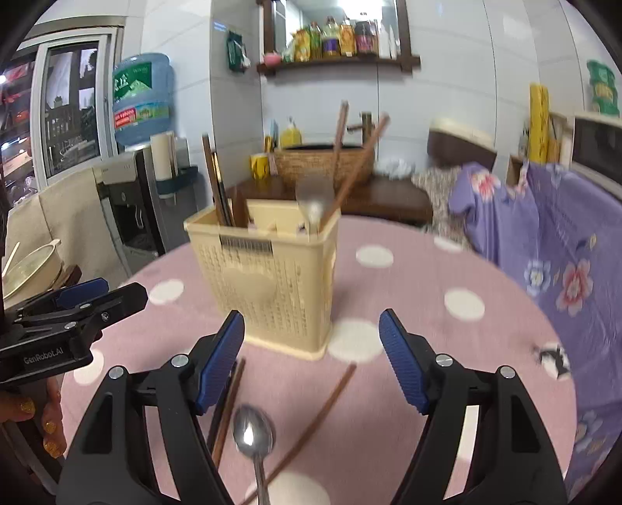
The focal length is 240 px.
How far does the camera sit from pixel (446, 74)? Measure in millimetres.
731 millimetres.
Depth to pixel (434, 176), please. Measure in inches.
32.6 inches.
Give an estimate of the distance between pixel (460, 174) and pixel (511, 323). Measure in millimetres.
543 millimetres.
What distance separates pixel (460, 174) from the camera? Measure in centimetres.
62.6 centimetres.
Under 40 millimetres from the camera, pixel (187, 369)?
No.
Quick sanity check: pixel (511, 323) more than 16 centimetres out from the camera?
Yes.
